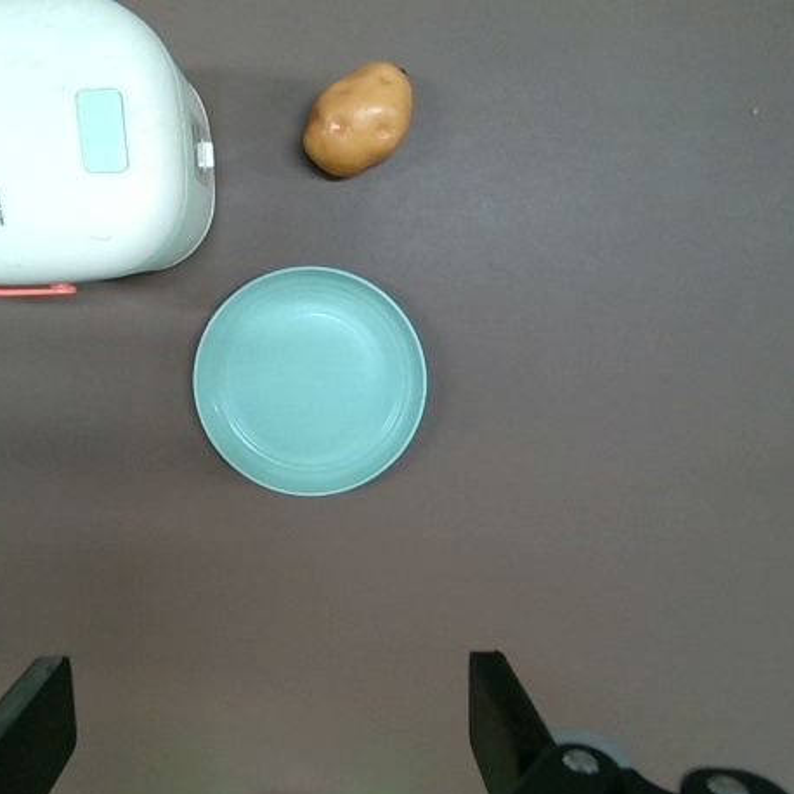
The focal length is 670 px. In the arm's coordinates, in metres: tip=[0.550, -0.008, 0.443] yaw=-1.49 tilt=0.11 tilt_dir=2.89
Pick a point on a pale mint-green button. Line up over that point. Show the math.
Pale mint-green button: pixel (97, 104)
Spot straight below the gripper: (328, 362)
Error right in the image ≈ -0.120 m
Error up in the image ≈ 0.174 m
Image right, in the arm's axes = (cos(yaw), sin(yaw)) = (cos(-1.49), sin(-1.49)) = (0.081, -0.997)
Image up, in the arm's axes = (-sin(yaw), cos(yaw)) = (0.997, 0.081)
Move = error right · image right + error up · image up = -0.120 · (0.081, -0.997) + 0.174 · (0.997, 0.081) = (0.164, 0.134) m
Goal = tip + move = (0.550, -0.008) + (0.164, 0.134) = (0.714, 0.126) m
Distance to move = √(0.164² + 0.134²) = 0.212 m
Lined up before the move (within 0.02 m)? 0.212 ≥ 0.02, so no
